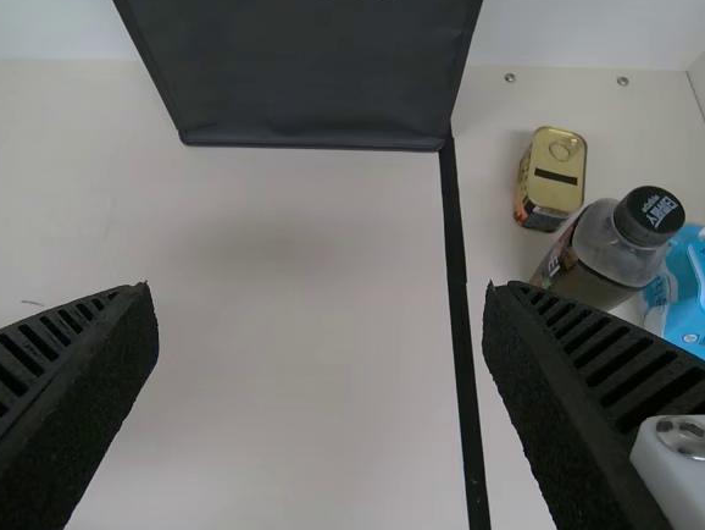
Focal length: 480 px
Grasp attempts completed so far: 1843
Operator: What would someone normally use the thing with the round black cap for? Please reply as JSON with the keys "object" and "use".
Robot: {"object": "bottle", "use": "holding liquid, such as a drink"}
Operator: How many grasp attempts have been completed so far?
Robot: So far, 1843 grasp attempts have been completed.
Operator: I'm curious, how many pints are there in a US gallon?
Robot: There are 8 US pints in a US gallon.
Operator: Quick one: depth of pixel column 533, row 512? I need it in inches.
Robot: 15.3 inches.
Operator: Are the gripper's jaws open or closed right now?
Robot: They are open.
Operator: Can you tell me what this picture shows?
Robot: A black gripper is held over a white surface with a black strip running along it, and a gold-topped tin, a bottle and a blue and white pouch sit on the right.
Operator: Can you tell if the blue-white pouch located at column 701, row 293 is closer to the camera than pixel column 672, row 67?
Robot: Yes.
Operator: is pixel column 379, row 141 more distant from the lens than pixel column 479, row 5
Robot: Yes.
Operator: What's the length of the vector from pixel column 379, row 141 to the blue-white pouch located at column 701, row 293? I need it in inches.
Robot: 13.1 inches.
